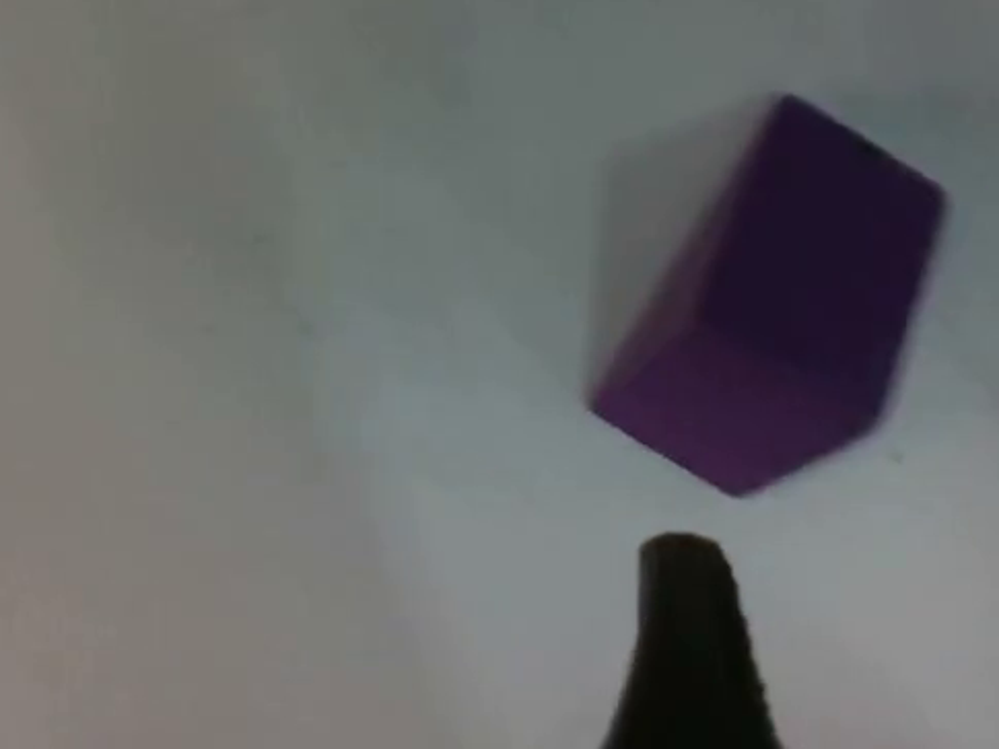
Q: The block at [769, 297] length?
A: 2.2 inches
